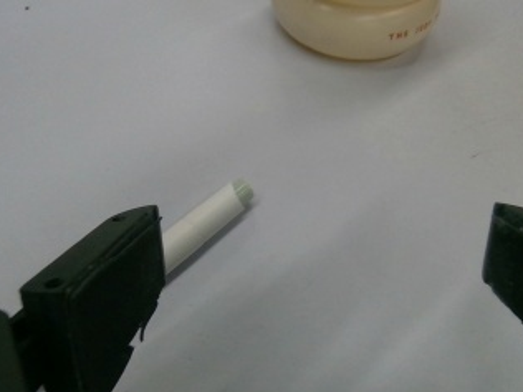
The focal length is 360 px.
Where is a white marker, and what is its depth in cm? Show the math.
Pixel: (219, 210)
Edges: (192, 210), (212, 235)
Size in the image = √((212 - 192)² + (235 - 210)²) = 32 px
Real size ≈ 1.2 cm
Distance from the camera = focal length × real size / size in the image = 360 × 1.2 / 32 = 13.5 cm
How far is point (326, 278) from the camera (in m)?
0.138
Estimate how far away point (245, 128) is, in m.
0.179
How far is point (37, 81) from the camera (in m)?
0.191
